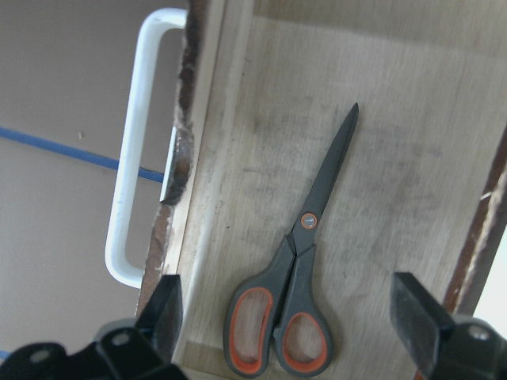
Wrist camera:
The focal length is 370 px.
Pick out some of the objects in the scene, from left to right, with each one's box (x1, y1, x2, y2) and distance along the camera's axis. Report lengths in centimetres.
wooden drawer: [166, 0, 507, 380]; 23.3 cm
black and orange scissors: [223, 104, 359, 378]; 24.9 cm

